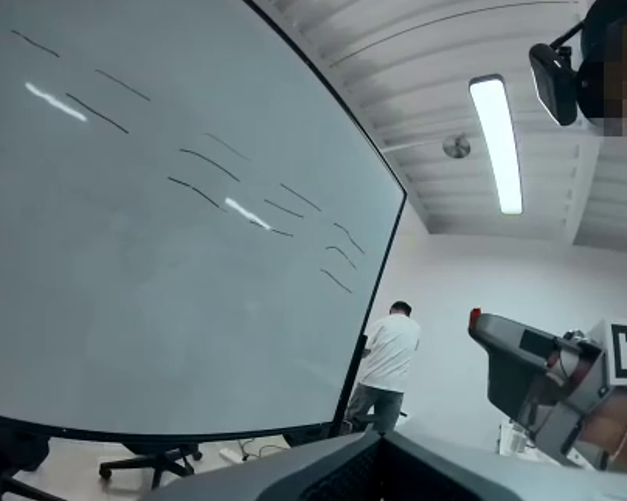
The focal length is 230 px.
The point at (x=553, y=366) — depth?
4.4 in.

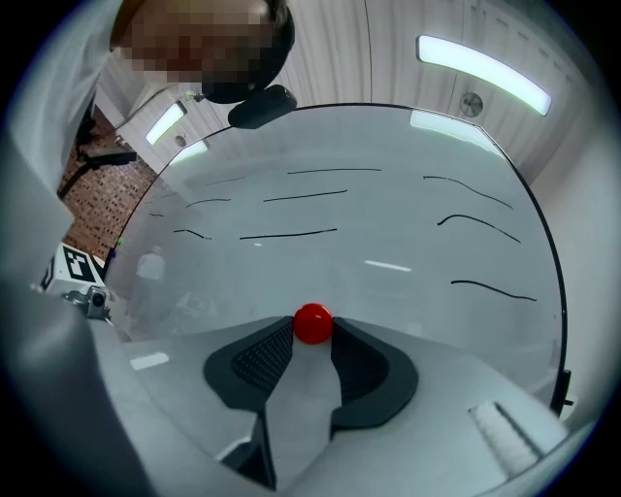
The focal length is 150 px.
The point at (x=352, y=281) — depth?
5.1 in.

